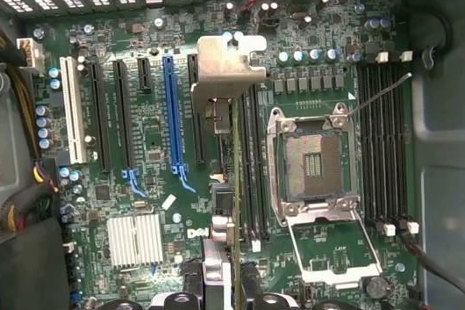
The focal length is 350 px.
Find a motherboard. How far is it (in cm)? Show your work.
Pixel: (148, 167)
Endpoints: (60, 175), (412, 141)
Size in pixels = sqrt((412 - 60)**2 + (175 - 141)**2) = 354 px
Physical size ~ 30.4 cm
Depth = focal length * physical size / size in pixels = 350 * 30.4 / 354 = 30.1 cm
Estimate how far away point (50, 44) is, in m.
0.287
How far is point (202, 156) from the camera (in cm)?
29.0
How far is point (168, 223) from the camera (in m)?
0.300
